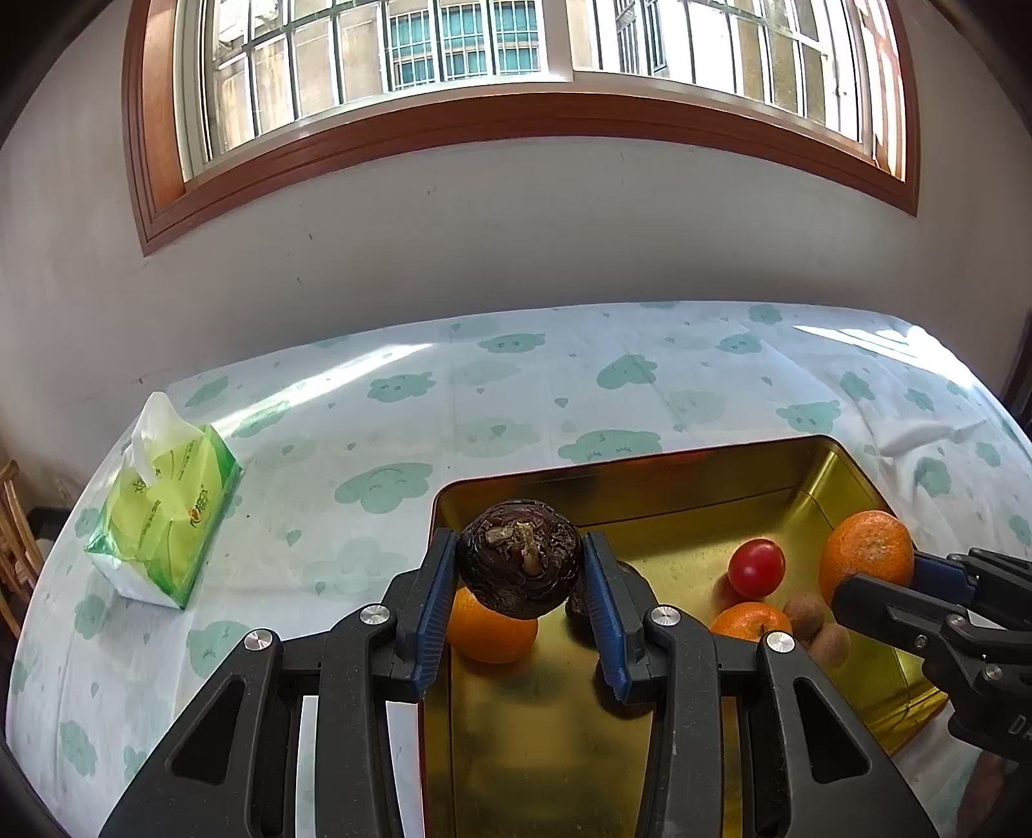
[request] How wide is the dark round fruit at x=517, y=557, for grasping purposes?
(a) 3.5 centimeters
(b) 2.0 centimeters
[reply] (a) 3.5 centimeters
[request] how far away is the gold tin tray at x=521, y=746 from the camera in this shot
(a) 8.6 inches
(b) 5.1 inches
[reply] (b) 5.1 inches
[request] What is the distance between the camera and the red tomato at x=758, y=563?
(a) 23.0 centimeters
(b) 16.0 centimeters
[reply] (b) 16.0 centimeters
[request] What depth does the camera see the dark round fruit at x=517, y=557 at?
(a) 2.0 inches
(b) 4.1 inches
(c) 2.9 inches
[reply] (b) 4.1 inches
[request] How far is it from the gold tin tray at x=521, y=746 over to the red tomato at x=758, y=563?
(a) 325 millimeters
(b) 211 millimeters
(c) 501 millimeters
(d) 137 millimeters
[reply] (d) 137 millimeters
